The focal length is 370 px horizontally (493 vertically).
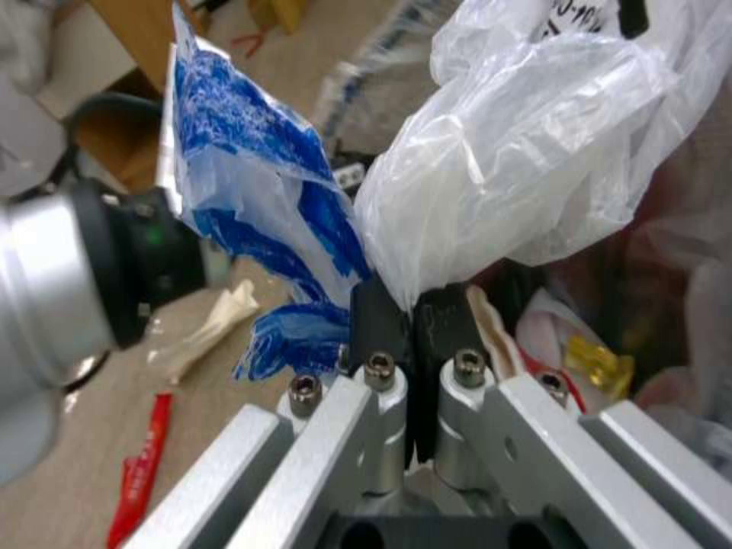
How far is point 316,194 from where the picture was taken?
12.4cm

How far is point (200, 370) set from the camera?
2.700ft

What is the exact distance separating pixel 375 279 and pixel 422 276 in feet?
0.054

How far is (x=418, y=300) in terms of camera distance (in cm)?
11.5

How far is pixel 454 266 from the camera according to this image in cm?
11.6

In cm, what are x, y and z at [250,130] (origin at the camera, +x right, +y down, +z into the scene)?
(-3.7, -3.5, 11.8)

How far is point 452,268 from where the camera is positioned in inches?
4.56

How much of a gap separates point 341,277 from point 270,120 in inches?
1.82

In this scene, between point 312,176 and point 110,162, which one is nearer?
point 312,176

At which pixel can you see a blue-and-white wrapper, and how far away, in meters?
(252, 190), 0.120 meters

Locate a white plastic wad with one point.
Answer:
(526, 152)

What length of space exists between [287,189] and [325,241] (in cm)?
1.8

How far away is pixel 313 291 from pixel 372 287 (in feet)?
0.089

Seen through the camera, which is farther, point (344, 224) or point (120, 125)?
point (120, 125)

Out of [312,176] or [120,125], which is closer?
[312,176]

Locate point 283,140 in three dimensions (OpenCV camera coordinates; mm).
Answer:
(-28, -33, 121)

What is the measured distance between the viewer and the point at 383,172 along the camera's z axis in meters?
0.119

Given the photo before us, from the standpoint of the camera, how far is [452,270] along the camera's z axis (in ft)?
0.381

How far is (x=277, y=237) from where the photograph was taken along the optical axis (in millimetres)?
128
